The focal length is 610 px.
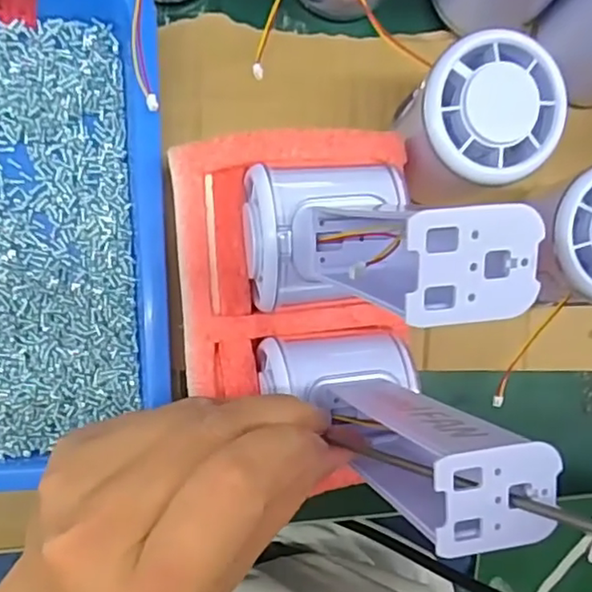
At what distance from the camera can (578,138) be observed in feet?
1.086

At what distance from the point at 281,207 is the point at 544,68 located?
0.394 ft

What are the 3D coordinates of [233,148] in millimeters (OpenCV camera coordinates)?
(-25, -56, 251)

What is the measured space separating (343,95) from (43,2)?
0.137 m

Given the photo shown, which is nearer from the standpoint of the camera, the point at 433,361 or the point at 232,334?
the point at 232,334

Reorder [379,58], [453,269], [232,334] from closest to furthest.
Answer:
[453,269]
[232,334]
[379,58]

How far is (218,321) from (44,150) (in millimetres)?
113

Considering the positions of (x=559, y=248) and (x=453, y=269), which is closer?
(x=453, y=269)

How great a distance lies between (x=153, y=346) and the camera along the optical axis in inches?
10.56

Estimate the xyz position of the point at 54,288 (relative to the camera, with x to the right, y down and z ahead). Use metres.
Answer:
(-0.110, -0.003, 0.277)

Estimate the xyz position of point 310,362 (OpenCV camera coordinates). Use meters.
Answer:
(0.005, 0.028, 0.247)

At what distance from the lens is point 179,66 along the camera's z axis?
295 millimetres

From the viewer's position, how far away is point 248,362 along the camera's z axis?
25.3 centimetres

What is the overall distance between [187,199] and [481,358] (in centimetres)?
16.9

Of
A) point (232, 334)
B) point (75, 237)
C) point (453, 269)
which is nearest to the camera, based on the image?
point (453, 269)

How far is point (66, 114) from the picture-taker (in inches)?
11.05

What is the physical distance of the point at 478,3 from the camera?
1.000 ft

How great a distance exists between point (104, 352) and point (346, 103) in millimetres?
163

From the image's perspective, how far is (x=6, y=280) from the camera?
0.271 metres

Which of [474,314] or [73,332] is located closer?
[474,314]

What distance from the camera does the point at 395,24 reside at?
0.321 meters

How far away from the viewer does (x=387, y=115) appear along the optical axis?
31.2cm

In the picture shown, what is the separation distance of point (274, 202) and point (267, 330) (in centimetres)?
5.4
